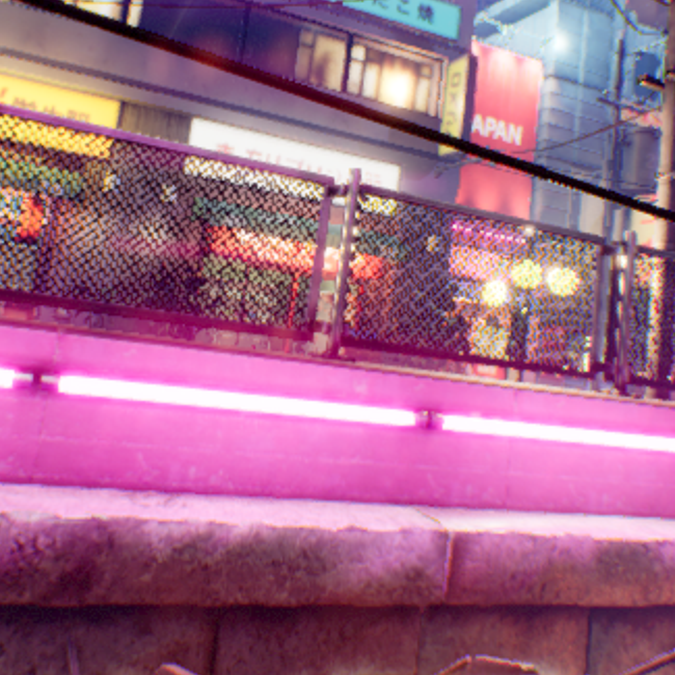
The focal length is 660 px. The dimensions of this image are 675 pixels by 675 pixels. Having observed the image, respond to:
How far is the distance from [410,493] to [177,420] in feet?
5.22

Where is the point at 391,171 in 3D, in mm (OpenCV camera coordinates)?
(1294, -4228, 16447)

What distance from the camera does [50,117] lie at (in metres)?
3.74

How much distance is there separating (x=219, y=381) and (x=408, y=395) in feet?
4.13

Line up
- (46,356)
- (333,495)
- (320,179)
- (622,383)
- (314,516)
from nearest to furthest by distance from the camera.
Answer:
(46,356)
(314,516)
(333,495)
(320,179)
(622,383)

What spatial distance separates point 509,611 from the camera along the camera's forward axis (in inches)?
175

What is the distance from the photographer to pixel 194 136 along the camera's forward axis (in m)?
14.1

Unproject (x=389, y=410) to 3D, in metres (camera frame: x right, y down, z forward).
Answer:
(0.28, 0.39, 4.17)

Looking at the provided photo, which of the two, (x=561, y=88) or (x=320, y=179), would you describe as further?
(x=561, y=88)

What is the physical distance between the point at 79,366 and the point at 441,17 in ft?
52.7

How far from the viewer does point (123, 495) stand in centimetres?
347

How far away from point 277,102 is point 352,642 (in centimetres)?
1305

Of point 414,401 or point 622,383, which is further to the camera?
point 622,383

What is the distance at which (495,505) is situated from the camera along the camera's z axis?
481cm

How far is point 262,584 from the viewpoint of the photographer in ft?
11.6

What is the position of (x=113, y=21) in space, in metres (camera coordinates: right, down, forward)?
(-0.65, -0.91, 1.73)

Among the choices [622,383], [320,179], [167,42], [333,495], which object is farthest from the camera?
[622,383]

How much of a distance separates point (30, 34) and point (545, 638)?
13.4 metres

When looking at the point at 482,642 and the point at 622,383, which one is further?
the point at 622,383

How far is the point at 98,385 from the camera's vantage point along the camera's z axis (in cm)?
336

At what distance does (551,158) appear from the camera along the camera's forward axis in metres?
20.3

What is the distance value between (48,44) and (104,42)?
3.85 feet

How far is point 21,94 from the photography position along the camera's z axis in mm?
12414
